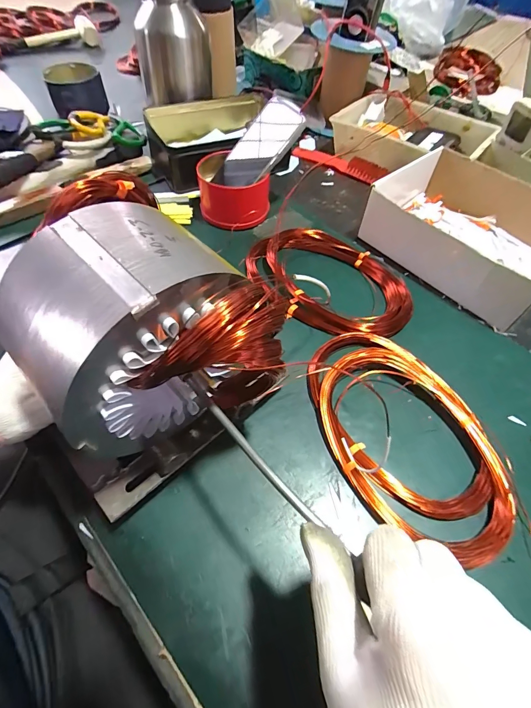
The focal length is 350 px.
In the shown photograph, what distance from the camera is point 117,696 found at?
36.6 cm

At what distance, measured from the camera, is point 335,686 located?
5.74 inches

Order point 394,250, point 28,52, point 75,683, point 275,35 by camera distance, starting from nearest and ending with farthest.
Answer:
point 75,683, point 394,250, point 275,35, point 28,52

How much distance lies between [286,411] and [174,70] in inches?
24.68

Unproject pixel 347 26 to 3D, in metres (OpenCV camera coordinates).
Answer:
(0.149, -0.593, 0.639)

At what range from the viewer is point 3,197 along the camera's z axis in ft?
1.645

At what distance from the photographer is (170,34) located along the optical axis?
1.799ft

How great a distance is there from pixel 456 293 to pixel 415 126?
409 millimetres

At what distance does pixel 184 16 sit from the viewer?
1.805ft

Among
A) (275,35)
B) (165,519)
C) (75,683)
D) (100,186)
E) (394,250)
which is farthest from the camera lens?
(275,35)

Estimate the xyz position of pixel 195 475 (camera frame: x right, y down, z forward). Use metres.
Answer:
(-0.064, 0.111, 0.322)

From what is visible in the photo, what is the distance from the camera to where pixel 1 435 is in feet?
0.977

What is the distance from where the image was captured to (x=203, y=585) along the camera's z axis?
0.901 feet

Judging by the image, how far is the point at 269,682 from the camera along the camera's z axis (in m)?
0.352

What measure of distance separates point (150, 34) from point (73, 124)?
18.9cm

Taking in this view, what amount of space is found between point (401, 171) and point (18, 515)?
67.1cm

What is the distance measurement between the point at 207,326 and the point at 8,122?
772 millimetres

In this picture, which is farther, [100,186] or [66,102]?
[66,102]

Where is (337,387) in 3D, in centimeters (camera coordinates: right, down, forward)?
(7.5, 3.5, 36.8)

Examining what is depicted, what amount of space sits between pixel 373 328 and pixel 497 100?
90.2 cm

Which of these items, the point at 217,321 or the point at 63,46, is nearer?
the point at 217,321

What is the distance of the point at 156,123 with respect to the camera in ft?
1.994

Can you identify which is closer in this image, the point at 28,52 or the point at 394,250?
the point at 394,250
